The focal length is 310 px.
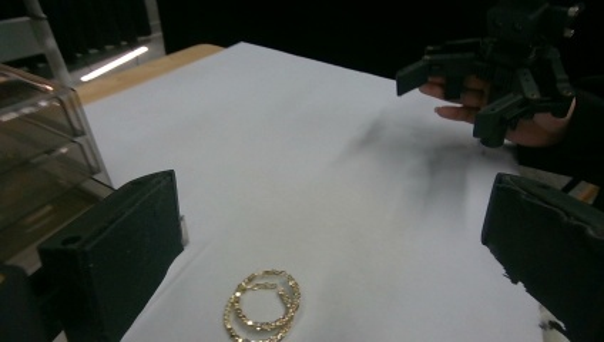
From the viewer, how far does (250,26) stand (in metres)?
1.024

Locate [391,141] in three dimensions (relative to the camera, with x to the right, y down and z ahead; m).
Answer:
(0.108, -0.036, 0.375)

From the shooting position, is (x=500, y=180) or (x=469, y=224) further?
(x=469, y=224)

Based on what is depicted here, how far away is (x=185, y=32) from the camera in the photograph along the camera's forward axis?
50.13 inches

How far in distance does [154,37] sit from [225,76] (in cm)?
234.3

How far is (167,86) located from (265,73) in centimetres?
15.4

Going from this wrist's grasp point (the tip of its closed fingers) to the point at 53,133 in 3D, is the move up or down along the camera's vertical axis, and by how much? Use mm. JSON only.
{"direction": "up", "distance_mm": 32}

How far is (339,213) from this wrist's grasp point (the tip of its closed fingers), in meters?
0.167

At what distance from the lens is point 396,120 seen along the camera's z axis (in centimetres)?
41.8

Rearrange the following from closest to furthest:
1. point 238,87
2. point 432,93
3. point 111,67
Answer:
point 432,93, point 238,87, point 111,67

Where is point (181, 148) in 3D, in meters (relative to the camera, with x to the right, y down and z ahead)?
(-0.128, -0.024, 0.329)

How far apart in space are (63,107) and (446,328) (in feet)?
0.936

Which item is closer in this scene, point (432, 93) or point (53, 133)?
point (53, 133)

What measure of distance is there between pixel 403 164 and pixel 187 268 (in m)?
0.242

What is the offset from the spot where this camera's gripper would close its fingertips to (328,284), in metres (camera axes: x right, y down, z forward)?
(0.009, 0.073, 0.106)

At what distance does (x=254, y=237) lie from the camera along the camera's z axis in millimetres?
247

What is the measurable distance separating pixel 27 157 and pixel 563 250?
0.253 metres

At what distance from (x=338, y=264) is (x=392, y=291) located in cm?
4.2

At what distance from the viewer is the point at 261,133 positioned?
1.207ft

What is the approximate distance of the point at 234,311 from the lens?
0.199 m

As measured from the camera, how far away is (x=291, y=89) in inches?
18.42

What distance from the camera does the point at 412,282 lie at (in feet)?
0.743

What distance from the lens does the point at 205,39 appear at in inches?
47.50

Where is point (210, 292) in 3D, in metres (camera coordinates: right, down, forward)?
(-0.062, 0.082, 0.207)

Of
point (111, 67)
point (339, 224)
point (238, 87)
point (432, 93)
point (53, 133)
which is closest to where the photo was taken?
point (53, 133)

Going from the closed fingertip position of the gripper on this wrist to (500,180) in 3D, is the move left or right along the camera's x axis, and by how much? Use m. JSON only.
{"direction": "right", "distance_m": 0.043}

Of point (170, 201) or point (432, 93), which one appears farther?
point (432, 93)
